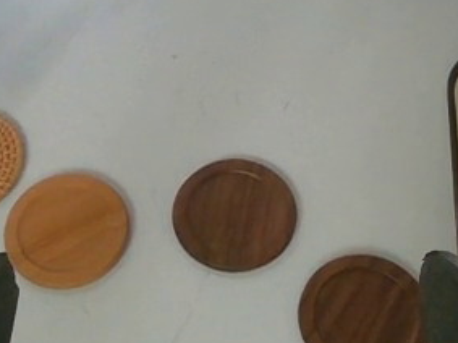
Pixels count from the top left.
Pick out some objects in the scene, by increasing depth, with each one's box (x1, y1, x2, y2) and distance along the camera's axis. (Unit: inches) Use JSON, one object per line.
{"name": "brown wooden coaster", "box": [5, 173, 129, 290], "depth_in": 19.8}
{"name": "brown wooden coaster", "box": [173, 159, 298, 272], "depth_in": 20.0}

